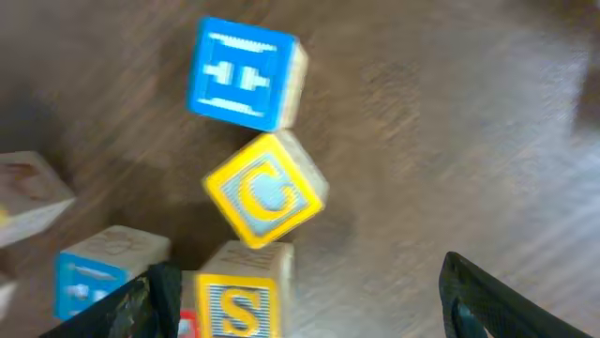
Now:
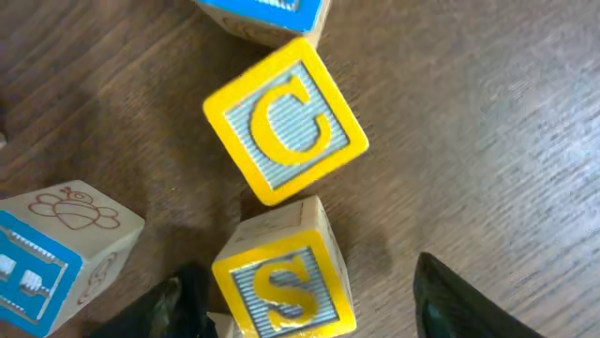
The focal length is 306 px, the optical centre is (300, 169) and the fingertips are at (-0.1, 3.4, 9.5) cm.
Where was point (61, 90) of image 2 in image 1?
[111, 159]
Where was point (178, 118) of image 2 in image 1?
[193, 176]
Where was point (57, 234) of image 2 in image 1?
[106, 260]
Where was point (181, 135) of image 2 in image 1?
[196, 189]
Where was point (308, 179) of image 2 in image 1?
[280, 232]
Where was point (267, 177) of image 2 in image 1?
[251, 230]
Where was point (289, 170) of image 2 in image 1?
[266, 225]
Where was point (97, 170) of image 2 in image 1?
[136, 216]
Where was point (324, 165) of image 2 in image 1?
[291, 221]
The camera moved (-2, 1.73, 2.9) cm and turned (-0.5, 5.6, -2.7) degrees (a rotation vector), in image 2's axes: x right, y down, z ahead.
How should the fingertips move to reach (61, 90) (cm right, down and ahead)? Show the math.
In image 1: (111, 159)
Lens distortion: small
Without the rotation = (111, 159) rotated by (0.5, -5.6, 2.7) degrees = (68, 145)
Parallax in y = 145 - 90 = 55 px
Pixels from centre = 145 - 169 = -24 px
Depth = (focal length × move down - pixels from centre × move ahead) / parallax = (306 × 1.73 - (-24) × 2.9) / 55 = (529.38 - (-69.6)) / 55 = 598.98 / 55 = 10.9 cm
Right of the camera = (x - centre x) × depth / focal length = (61 - 300) × 10.9 / 306 = -8.5 cm
Down from the camera = (y - centre y) × depth / focal length = (90 - 169) × 10.9 / 306 = -2.8 cm
From the fingertips = (right, down, depth) - fingertips = (-8.5, -2.8, 10.9) - (-0.1, 3.4, 9.5) = (-8.4, -6.2, 1.4) cm
Between the fingers? no
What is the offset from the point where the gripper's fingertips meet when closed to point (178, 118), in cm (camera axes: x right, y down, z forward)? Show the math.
In image 1: (193, 176)
Lens distortion: small
Without the rotation = (193, 176) rotated by (0.5, -5.6, 2.7) degrees = (158, 168)
Parallax in y = 168 - 118 = 50 px
Pixels from centre = 168 - 169 = -1 px
Depth = (focal length × move down - pixels from centre × move ahead) / parallax = (306 × 1.73 - (-1) × 2.9) / 50 = (529.38 - (-2.9)) / 50 = 532.28 / 50 = 10.6 cm
Right of the camera = (x - centre x) × depth / focal length = (178 - 300) × 10.6 / 306 = -4.2 cm
Down from the camera = (y - centre y) × depth / focal length = (118 - 169) × 10.6 / 306 = -1.8 cm
From the fingertips = (right, down, depth) - fingertips = (-4.2, -1.8, 10.6) - (-0.1, 3.4, 9.5) = (-4.1, -5.2, 1.1) cm
Between the fingers? no
